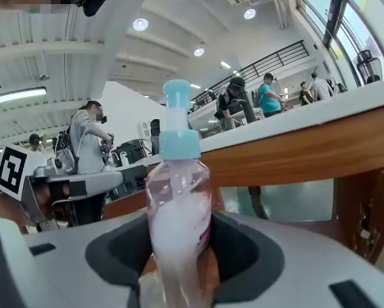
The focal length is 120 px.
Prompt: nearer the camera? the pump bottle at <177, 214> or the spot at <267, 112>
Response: The pump bottle at <177, 214>

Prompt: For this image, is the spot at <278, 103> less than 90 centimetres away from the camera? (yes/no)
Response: No

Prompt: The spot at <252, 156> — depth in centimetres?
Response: About 18.7 centimetres

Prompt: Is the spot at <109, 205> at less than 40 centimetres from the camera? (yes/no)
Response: Yes

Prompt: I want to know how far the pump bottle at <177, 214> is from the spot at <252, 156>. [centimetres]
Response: About 15.8 centimetres

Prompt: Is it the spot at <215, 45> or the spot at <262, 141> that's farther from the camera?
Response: The spot at <215, 45>

